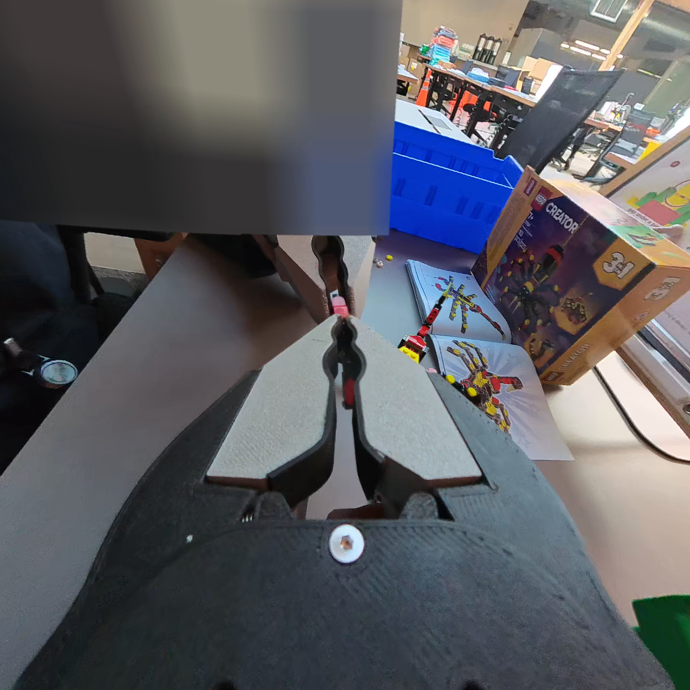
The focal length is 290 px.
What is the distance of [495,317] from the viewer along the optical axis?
0.338 meters

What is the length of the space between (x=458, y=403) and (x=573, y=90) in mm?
1813

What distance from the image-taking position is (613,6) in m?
4.422

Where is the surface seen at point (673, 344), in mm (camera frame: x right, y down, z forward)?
(273, 0, 240)

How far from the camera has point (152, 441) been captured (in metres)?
0.185

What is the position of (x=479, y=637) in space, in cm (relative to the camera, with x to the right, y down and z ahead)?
(1.9, 4.1, 4.0)

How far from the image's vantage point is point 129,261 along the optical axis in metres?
1.344

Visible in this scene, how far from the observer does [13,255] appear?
8.74 inches

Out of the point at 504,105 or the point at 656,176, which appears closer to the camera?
the point at 656,176

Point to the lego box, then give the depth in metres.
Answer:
(582, 291), 0.244 metres

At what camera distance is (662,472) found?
0.255 metres

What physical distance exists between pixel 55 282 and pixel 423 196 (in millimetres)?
430

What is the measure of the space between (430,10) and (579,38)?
8.081ft

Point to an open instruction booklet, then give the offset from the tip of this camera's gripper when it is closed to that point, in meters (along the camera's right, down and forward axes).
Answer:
[485, 384], offset (0.134, 0.052, 0.122)

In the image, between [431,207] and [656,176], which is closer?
[656,176]

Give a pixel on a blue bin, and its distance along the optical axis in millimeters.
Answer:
[448, 187], 396 millimeters

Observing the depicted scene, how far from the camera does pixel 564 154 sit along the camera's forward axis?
4.591 m

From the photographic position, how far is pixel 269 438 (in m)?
0.073

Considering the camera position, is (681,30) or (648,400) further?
(681,30)

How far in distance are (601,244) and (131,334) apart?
384mm
